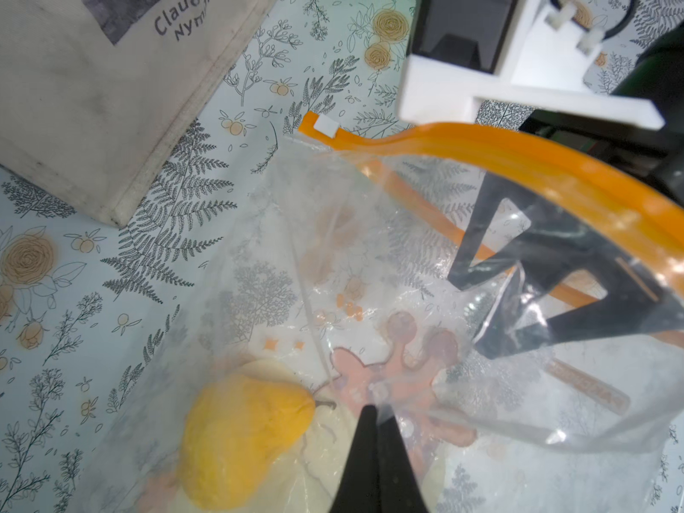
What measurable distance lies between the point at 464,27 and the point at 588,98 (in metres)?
0.05

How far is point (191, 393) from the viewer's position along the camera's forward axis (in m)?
0.25

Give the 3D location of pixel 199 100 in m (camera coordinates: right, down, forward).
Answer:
(-0.131, -0.137, 0.285)

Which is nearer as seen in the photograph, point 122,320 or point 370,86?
point 122,320

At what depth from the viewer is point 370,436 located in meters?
0.08

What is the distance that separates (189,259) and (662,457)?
449 millimetres

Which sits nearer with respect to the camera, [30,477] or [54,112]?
[54,112]

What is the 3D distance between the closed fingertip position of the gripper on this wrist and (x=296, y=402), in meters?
0.15

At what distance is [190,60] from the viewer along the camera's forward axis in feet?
0.85

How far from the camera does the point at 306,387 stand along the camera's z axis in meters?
0.24

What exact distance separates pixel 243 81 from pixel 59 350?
26.6cm

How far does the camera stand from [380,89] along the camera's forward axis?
11.61 inches

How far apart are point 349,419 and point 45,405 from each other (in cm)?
23.3

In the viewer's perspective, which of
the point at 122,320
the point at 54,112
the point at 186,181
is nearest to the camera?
the point at 54,112

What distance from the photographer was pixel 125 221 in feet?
0.88

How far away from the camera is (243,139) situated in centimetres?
28.5

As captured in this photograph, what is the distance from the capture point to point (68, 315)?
259mm

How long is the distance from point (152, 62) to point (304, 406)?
266mm

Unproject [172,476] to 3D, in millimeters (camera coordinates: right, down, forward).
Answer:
(-127, 157, 236)

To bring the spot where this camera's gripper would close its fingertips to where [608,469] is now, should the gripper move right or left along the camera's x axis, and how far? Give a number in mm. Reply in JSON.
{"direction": "right", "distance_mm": 215}

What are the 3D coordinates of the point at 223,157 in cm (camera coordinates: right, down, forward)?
(-10.8, -8.7, 28.2)

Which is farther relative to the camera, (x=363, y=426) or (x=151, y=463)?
(x=151, y=463)

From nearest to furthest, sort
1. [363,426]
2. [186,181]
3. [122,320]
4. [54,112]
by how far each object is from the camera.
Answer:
[363,426] < [54,112] < [122,320] < [186,181]

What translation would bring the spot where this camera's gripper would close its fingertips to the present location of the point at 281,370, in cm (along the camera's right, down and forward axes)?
(-5.8, 3.7, 14.7)

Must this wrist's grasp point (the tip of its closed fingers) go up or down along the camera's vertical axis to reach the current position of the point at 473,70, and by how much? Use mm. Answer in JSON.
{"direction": "up", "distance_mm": 107}

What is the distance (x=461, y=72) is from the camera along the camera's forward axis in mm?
90
